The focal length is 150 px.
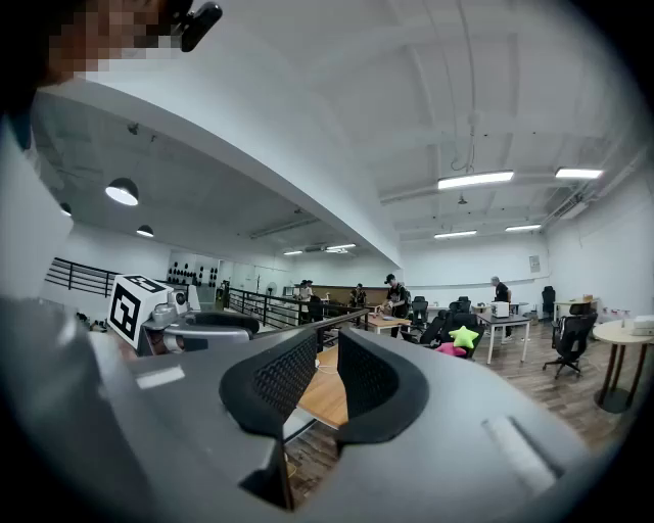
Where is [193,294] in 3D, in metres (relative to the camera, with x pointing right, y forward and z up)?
(-4.493, 4.233, -1.317)

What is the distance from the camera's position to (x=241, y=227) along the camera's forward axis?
5963 mm

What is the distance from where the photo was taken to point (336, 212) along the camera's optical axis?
1.797m

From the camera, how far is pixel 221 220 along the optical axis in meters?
5.292

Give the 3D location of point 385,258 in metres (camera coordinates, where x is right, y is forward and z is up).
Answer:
(1.621, 4.039, -0.079)

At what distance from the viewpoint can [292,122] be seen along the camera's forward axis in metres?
1.268

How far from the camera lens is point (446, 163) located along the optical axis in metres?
2.349

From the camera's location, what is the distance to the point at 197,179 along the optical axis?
9.787ft

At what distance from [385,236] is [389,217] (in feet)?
3.548

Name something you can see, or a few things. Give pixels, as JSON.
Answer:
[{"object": "table", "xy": [326, 401]}]

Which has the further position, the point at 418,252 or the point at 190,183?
the point at 418,252

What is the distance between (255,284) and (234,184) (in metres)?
4.419

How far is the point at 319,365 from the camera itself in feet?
3.338

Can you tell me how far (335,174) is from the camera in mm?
1873

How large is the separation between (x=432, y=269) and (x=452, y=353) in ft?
15.782

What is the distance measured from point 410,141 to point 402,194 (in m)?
1.378

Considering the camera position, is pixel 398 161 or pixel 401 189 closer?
pixel 398 161

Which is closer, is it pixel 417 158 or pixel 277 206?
pixel 417 158
